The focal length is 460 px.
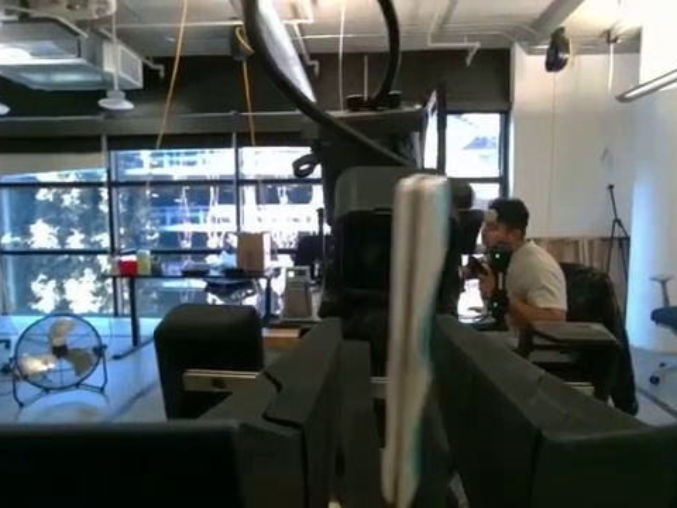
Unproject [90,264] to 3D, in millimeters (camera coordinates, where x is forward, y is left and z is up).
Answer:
(4672, 2511, -109)

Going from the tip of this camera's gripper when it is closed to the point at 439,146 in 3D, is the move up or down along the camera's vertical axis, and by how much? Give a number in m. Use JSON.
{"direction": "up", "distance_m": 0.437}

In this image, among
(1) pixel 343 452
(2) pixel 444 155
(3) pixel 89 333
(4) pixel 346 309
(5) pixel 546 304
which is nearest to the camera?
(1) pixel 343 452

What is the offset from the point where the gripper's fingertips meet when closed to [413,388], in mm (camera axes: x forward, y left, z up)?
(2, -6, -13)

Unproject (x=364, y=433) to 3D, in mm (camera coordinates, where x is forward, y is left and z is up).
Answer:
(147, -9, -58)

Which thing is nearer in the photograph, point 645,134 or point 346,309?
point 346,309

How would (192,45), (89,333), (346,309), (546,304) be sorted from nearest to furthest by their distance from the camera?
(346,309) → (546,304) → (89,333) → (192,45)

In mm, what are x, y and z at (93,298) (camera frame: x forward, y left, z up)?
(4666, 2481, -452)

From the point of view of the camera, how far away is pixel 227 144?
4.58m

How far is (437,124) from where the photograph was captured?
6.015 feet

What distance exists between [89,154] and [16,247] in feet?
4.05

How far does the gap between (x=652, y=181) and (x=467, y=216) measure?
173.25 inches

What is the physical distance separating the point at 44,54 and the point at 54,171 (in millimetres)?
1227

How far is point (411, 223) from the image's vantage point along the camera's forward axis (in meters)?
0.10

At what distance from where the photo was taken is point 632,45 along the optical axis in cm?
404.0

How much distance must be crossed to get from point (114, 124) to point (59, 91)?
67.6 cm

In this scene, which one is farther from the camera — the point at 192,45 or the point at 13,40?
the point at 192,45

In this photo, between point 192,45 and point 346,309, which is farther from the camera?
point 192,45

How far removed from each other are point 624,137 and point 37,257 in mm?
5820

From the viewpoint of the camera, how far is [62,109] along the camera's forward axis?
4.67 meters

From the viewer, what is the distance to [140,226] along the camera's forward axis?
4657 mm

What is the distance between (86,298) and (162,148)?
5.596ft

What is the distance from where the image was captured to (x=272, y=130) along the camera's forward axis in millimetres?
4507

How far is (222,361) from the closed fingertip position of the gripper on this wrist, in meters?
0.10

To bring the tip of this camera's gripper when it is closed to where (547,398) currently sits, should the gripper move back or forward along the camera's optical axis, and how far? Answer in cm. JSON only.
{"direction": "back", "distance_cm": 4.4}

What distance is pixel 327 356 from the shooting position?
0.08 meters

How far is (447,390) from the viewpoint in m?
0.09
